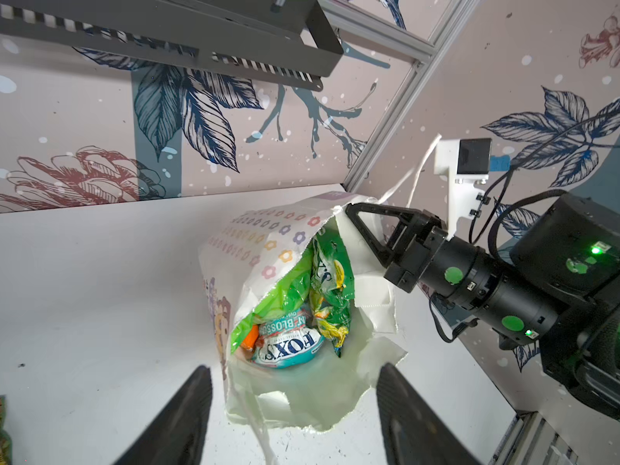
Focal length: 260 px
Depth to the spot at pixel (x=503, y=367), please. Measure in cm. About 68.1 centimeters from the camera.
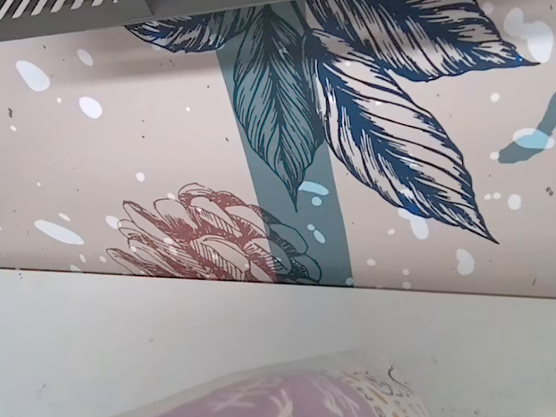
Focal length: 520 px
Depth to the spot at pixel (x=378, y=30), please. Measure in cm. About 40.0 centimeters from the camera.
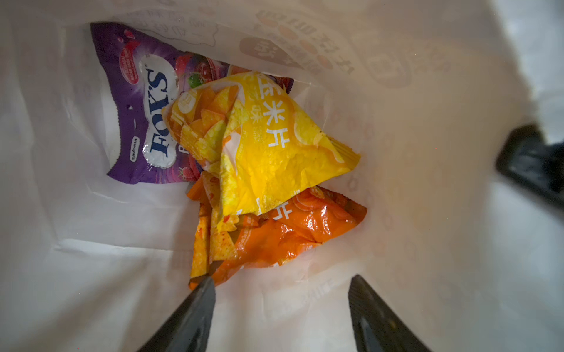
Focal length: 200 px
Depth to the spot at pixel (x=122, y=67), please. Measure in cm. About 15.6 centimeters from the camera.
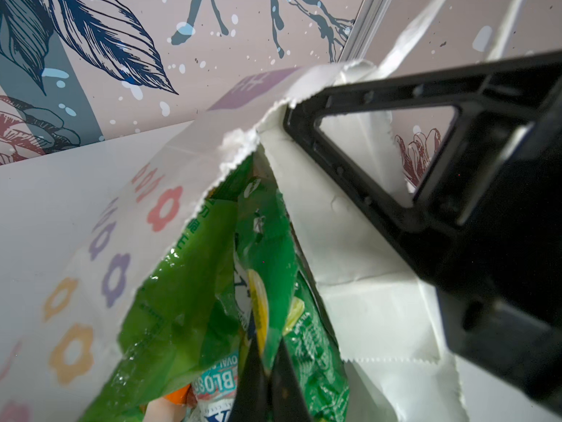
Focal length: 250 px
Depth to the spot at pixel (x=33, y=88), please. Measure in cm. About 31.2 centimeters from the camera.
